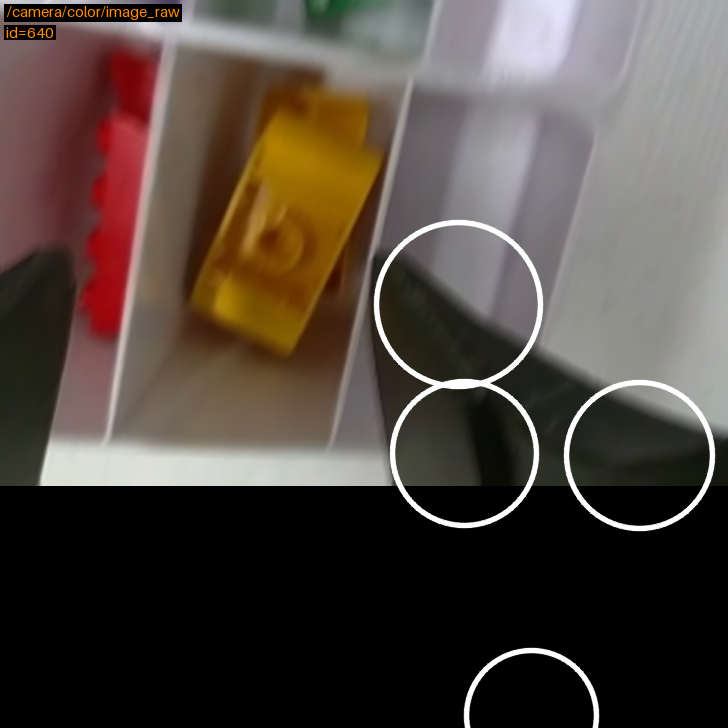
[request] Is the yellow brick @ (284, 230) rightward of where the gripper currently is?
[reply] Yes.
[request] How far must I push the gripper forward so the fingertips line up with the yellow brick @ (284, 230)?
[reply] 5.1 cm in the pointing direction.
